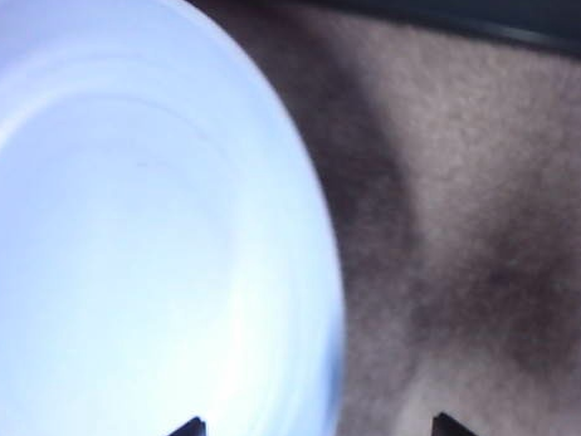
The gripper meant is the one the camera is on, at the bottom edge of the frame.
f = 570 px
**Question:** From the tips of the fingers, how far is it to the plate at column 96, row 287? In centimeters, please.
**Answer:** 10.9 centimeters.

